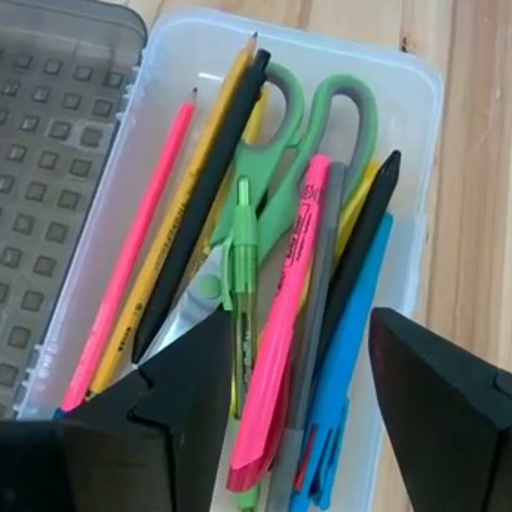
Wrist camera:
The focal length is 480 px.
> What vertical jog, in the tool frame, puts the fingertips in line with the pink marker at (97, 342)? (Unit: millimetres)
down: 50 mm
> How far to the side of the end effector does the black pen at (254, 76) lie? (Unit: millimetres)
left: 13 mm
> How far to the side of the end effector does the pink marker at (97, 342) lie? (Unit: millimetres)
left: 79 mm
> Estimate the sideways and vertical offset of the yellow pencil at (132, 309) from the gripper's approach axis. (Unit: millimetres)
left: 65 mm; down: 39 mm
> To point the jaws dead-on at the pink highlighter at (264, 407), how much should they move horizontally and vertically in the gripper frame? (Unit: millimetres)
left: 9 mm; down: 59 mm
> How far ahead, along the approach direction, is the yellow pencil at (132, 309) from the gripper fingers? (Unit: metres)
0.087 m
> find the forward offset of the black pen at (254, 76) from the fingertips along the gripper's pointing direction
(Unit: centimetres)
12.9 cm
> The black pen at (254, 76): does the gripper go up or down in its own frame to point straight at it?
up
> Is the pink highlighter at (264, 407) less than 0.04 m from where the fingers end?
no
